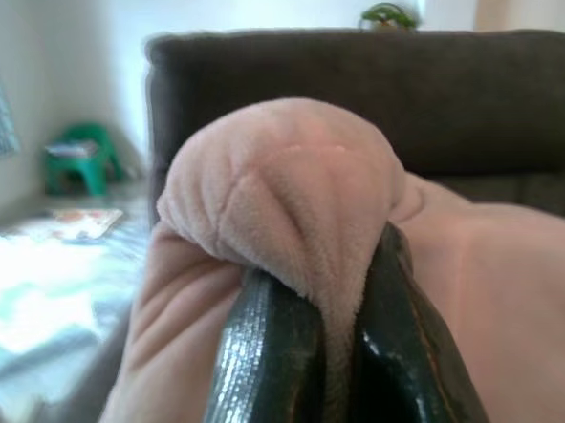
Which one's further back, the spot at [546, 264] or the spot at [351, 312]?
the spot at [546, 264]

Which one's further back, the spot at [212, 301] or the spot at [216, 236]?
the spot at [212, 301]

Which one's further back, the spot at [340, 419] or the spot at [501, 357]?
the spot at [501, 357]

Tell me how far into the scene the spot at [545, 255] sits, measured from the camera. [cm]
approximately 10.3 centimetres

